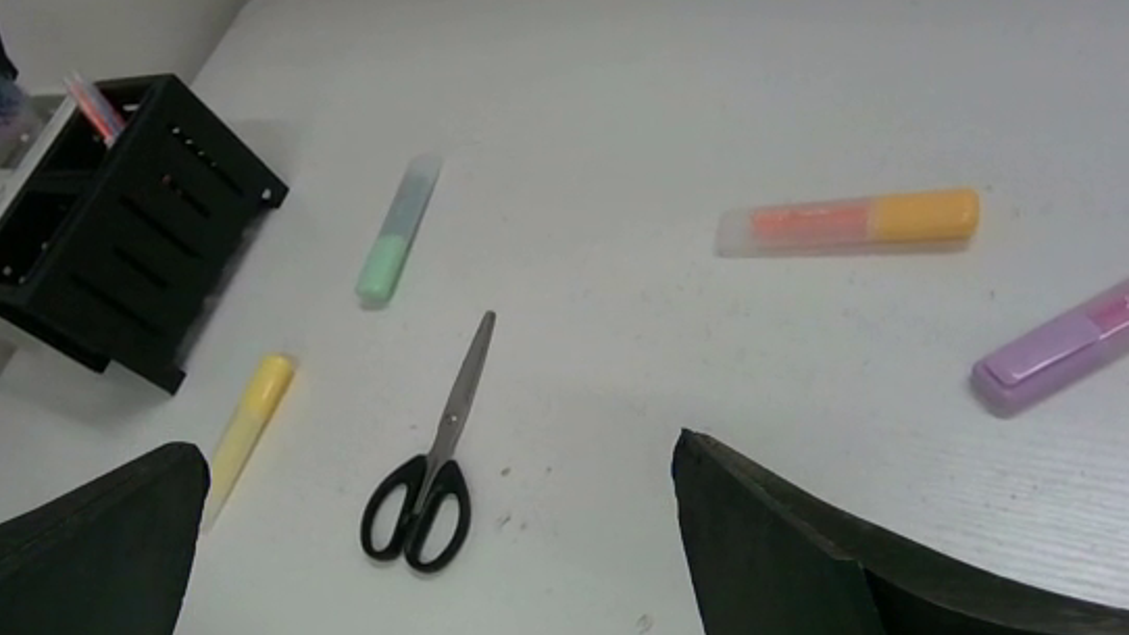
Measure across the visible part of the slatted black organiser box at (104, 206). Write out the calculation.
Actual size ≈ 15.0 cm
Edges: (35, 166), (221, 274)
Apparent size = √((221 − 35)² + (274 − 166)²) = 215 px
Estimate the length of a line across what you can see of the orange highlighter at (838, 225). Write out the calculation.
Actual size ≈ 11.9 cm
Edges: (718, 236), (977, 214)
Apparent size = √((977 − 718)² + (236 − 214)²) = 260 px
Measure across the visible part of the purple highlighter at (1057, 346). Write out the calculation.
Actual size ≈ 2.5 cm
Edges: (1045, 323), (1076, 380)
Apparent size = √((1076 − 1045)² + (380 − 323)²) = 65 px
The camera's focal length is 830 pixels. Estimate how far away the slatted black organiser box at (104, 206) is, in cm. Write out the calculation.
Depth = focal length × actual size / apparent size = 830 × 15.0 / 215 = 57.9 cm
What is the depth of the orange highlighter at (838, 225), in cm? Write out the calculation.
Depth = focal length × actual size / apparent size = 830 × 11.9 / 260 = 38.0 cm
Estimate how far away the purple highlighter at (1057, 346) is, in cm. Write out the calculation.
Depth = focal length × actual size / apparent size = 830 × 2.5 / 65 = 31.9 cm
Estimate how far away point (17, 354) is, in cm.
73.2
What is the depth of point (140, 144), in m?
0.545
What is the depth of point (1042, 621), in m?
0.064
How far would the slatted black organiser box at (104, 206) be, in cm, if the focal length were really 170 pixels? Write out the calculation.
Depth = focal length × actual size / apparent size = 170 × 15.0 / 215 = 11.9 cm
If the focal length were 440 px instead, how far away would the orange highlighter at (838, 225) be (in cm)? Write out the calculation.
Depth = focal length × actual size / apparent size = 440 × 11.9 / 260 = 20.1 cm
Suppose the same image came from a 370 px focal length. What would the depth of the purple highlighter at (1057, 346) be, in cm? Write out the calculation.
Depth = focal length × actual size / apparent size = 370 × 2.5 / 65 = 14.2 cm
